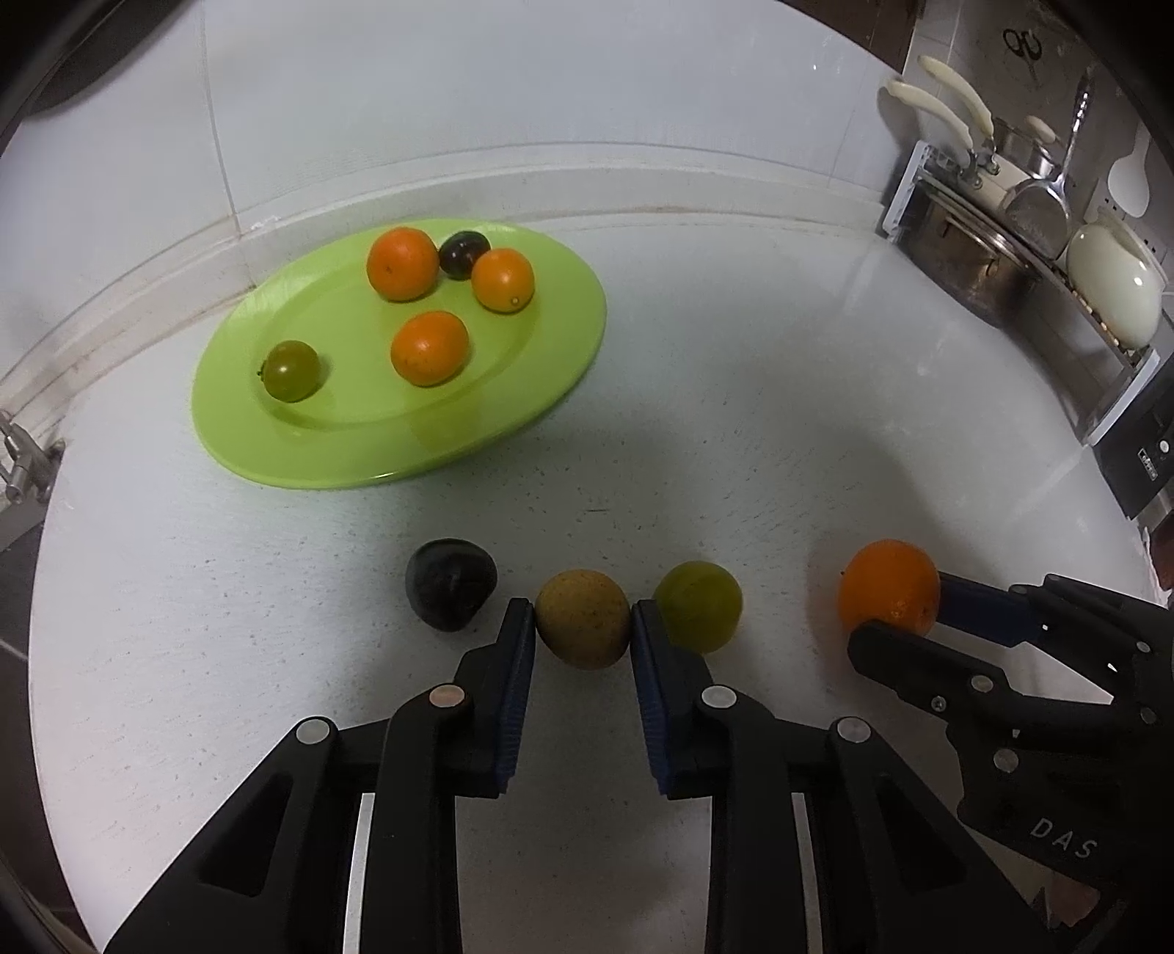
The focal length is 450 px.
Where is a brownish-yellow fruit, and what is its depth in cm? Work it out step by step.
Pixel: (580, 635)
Edges: (582, 569), (582, 669)
Size in the image = 669 - 569 = 100 px
True size ≈ 2.6 cm
Depth = focal length * true size / size in the image = 450 * 2.6 / 100 = 11.7 cm
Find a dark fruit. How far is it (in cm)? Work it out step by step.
Pixel: (450, 583)
Edges: (412, 554), (481, 607)
Size in the image = sqrt((481 - 412)^2 + (607 - 554)^2) = 87 px
True size ≈ 2.5 cm
Depth = focal length * true size / size in the image = 450 * 2.5 / 87 = 12.9 cm
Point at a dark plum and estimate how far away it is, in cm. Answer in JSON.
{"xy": [464, 254], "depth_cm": 21.7}
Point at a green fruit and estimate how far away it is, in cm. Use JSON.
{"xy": [292, 370], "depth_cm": 16.1}
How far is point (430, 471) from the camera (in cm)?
16.5
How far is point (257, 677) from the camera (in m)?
0.114
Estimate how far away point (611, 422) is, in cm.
18.7
